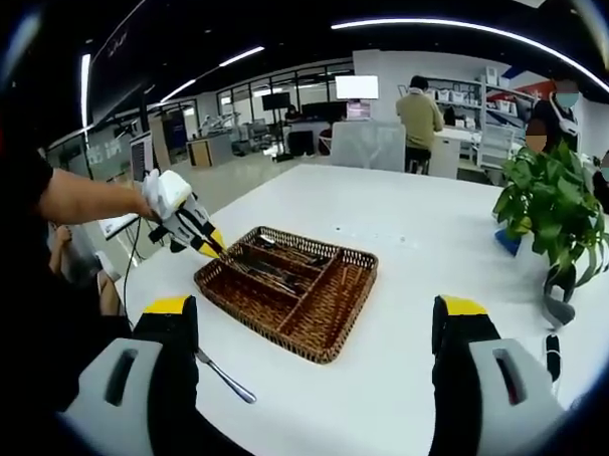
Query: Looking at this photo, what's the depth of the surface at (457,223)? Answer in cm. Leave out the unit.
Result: 56.8
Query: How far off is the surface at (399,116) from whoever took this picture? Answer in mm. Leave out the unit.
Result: 1920
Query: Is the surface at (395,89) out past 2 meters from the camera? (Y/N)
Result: Y
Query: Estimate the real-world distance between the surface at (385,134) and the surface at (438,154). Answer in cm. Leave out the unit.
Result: 178.4
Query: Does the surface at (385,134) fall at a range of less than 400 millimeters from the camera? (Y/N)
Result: N
